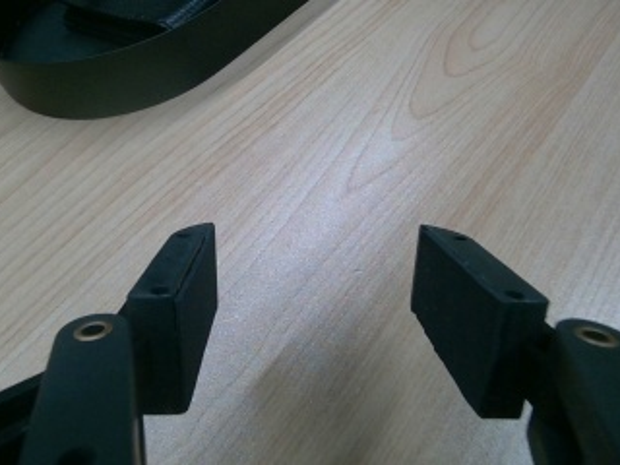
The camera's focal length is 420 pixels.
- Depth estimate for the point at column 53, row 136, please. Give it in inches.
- About 7.4 inches.
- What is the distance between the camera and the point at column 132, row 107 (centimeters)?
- About 18.9 centimeters.
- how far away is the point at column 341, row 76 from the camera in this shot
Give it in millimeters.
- About 194 millimeters.
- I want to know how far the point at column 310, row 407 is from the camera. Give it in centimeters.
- About 11.9 centimeters.
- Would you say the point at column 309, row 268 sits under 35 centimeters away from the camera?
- Yes.
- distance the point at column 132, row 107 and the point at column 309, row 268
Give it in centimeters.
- About 11.8 centimeters.
